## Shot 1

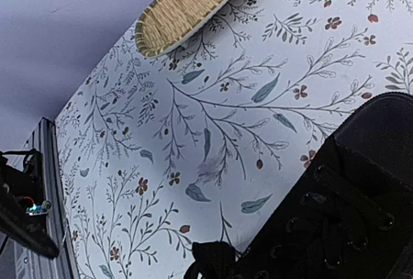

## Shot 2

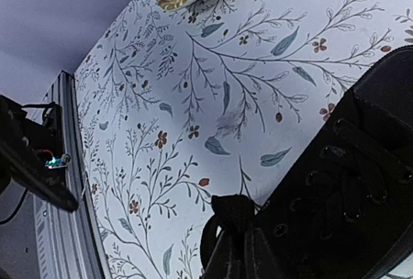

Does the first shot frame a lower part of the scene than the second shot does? No.
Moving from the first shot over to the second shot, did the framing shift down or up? Down.
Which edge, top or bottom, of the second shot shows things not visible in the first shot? Bottom.
